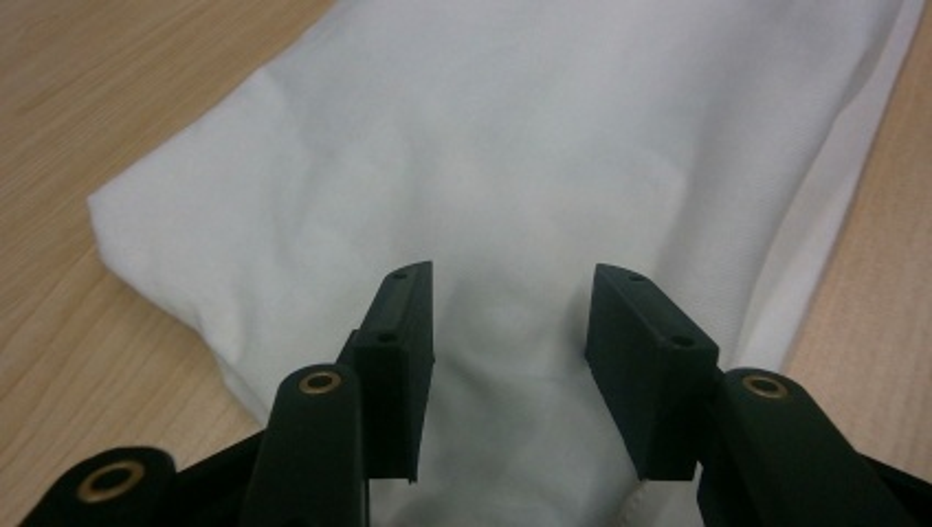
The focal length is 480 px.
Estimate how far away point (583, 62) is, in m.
0.159
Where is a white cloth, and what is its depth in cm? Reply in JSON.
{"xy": [522, 139], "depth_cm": 14.5}
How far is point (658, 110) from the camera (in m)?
0.144
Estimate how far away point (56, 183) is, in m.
0.170
